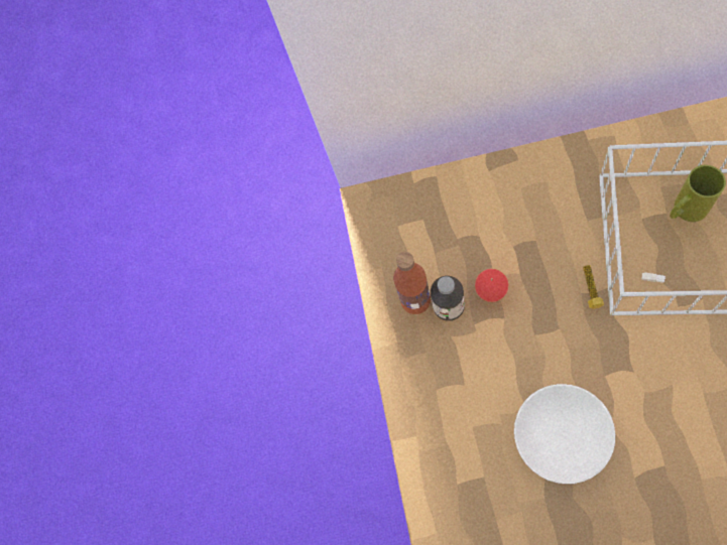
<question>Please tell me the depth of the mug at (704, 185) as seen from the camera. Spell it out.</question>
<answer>One hundred fifty-three centimetres</answer>
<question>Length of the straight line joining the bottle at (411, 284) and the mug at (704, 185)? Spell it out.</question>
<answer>Sixty-one centimetres</answer>
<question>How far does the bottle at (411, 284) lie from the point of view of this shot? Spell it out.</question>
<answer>One hundred forty-two centimetres</answer>
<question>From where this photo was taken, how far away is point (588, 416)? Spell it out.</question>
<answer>One hundred forty-four centimetres</answer>
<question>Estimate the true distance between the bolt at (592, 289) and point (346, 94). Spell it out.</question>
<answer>Sixty centimetres</answer>
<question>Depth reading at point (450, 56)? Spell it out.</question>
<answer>One hundred forty-six centimetres</answer>
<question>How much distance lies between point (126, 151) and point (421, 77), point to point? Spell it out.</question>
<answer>One hundred forty-seven centimetres</answer>
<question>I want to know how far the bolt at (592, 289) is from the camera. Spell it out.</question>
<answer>One hundred fifty-two centimetres</answer>
